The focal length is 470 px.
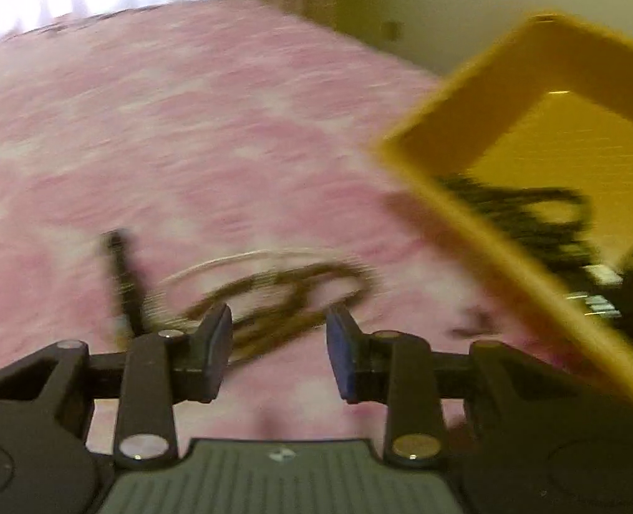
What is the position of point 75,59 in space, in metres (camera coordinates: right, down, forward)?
(-0.446, -0.357, 0.719)

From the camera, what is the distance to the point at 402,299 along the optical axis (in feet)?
0.862

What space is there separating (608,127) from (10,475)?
39.2 cm

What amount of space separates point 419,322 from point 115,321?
0.166m

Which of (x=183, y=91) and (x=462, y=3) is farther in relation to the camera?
(x=462, y=3)

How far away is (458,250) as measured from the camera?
297 mm

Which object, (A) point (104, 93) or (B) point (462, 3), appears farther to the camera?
(B) point (462, 3)

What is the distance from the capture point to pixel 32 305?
240 millimetres

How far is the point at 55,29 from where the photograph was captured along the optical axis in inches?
36.62

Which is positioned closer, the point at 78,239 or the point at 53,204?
the point at 78,239

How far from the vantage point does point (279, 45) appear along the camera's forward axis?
726 mm

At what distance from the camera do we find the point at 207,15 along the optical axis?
0.953m

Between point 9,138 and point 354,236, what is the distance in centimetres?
42.1

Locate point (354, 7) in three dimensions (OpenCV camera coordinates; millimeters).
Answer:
(196, -1162, 1954)

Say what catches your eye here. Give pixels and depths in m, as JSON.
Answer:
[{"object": "yellow tray", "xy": [425, 155], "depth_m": 0.325}]

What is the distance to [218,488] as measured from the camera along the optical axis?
0.055 meters

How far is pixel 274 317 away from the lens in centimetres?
24.3

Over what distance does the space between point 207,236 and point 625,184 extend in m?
0.297
